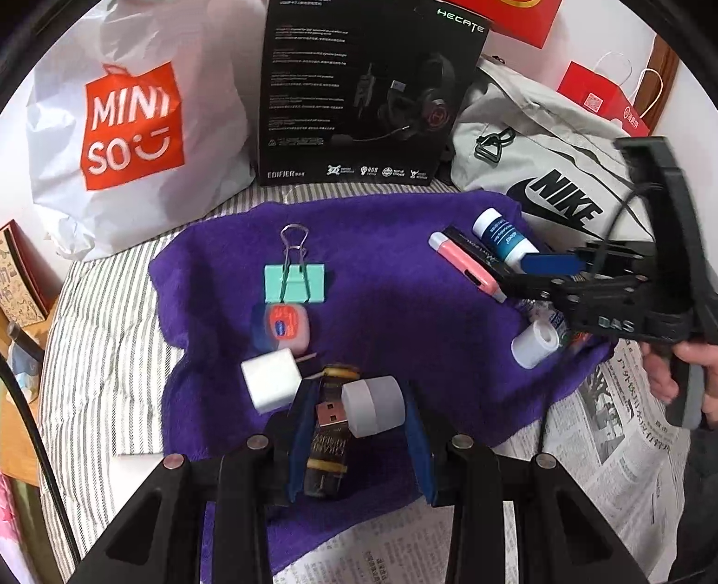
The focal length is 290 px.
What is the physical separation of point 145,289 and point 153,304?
0.020m

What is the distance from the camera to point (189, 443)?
10.0cm

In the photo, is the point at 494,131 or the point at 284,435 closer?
the point at 284,435

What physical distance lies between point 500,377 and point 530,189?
0.755 feet

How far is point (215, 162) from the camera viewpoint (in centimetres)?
20.6

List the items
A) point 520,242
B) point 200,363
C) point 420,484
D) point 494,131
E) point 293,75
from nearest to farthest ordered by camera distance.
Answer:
point 420,484, point 200,363, point 293,75, point 520,242, point 494,131

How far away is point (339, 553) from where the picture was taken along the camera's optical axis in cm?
10.7

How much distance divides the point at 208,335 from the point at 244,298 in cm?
4.8

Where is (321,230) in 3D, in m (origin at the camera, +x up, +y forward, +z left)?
(0.051, 0.229, 0.031)

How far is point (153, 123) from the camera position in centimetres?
12.3

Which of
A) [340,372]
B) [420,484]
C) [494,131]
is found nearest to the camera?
[420,484]

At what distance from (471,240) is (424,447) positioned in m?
0.229

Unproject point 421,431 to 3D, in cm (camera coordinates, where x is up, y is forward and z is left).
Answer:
(-4.4, 8.1, -2.0)

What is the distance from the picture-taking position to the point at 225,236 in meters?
0.194

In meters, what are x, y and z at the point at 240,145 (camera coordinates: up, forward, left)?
(0.143, 0.231, 0.112)

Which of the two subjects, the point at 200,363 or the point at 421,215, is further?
the point at 421,215

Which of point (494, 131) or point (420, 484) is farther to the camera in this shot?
point (494, 131)

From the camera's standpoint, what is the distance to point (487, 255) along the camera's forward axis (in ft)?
0.825

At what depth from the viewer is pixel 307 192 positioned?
289mm

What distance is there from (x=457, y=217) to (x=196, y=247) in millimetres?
242

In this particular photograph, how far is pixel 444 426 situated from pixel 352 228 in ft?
0.618

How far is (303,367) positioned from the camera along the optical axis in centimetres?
16.9

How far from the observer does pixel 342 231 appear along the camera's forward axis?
238mm
